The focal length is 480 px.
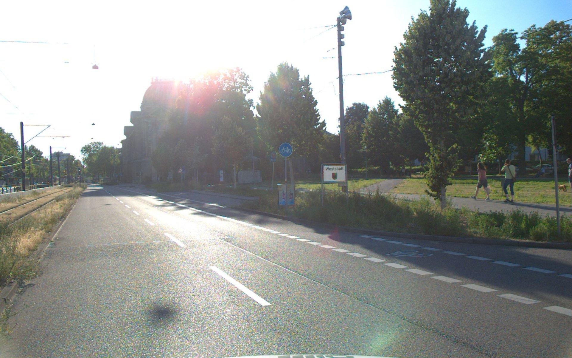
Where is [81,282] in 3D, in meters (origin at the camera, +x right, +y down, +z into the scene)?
(-3.28, 1.59, 7.53)

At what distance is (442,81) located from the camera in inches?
607

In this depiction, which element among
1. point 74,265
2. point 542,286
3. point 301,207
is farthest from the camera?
point 301,207

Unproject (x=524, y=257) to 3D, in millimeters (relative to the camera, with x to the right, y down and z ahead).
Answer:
(4545, 1508, 9339)

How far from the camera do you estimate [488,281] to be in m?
7.29

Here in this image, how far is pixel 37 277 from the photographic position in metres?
7.58

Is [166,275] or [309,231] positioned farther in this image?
[309,231]

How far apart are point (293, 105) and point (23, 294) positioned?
877 inches

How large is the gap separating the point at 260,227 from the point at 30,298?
9820 mm

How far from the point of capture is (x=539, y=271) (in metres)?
7.97

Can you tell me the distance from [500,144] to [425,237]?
48.5 meters

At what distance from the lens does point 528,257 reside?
9367mm

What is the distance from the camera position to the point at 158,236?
1369 centimetres

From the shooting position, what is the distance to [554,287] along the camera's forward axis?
684cm

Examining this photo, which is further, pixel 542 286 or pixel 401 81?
pixel 401 81

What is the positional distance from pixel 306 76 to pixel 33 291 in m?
23.5

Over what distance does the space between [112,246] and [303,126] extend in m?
17.5

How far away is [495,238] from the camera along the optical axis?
37.9ft

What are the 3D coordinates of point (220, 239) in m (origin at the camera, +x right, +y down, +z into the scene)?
(-1.86, 1.60, 12.78)

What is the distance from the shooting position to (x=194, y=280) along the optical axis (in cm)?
770

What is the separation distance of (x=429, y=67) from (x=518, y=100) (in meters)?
48.5

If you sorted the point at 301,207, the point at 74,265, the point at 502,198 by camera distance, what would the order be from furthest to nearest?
the point at 502,198 → the point at 301,207 → the point at 74,265

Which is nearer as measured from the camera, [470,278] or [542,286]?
[542,286]
